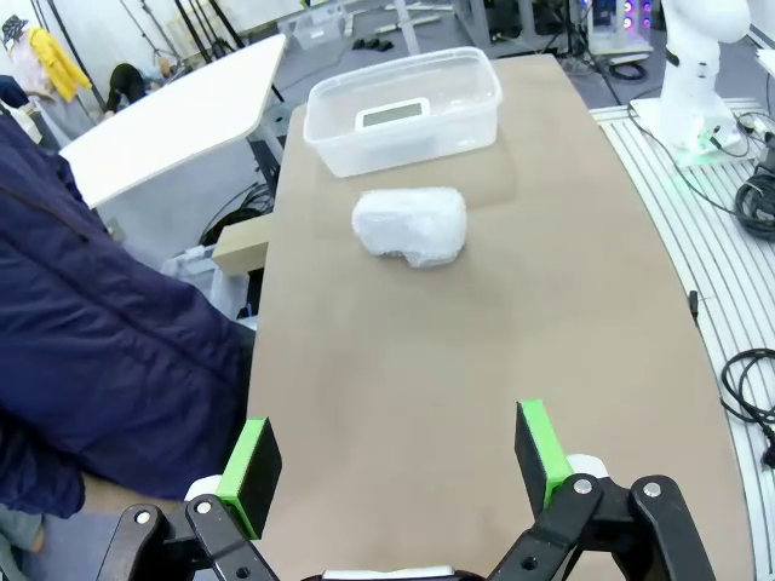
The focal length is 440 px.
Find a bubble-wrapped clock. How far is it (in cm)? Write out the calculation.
Location: (411, 225)
Opposite edges: (352, 227), (466, 227)
Size in the image = 466 − 352 = 114 px
True size ≈ 15.5 cm
Distance from the camera = focal length × true size ÷ size in the image = 440 × 15.5 ÷ 114 = 59.8 cm
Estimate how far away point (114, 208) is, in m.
2.68
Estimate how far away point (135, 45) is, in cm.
319.1
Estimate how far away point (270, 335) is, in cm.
61.7
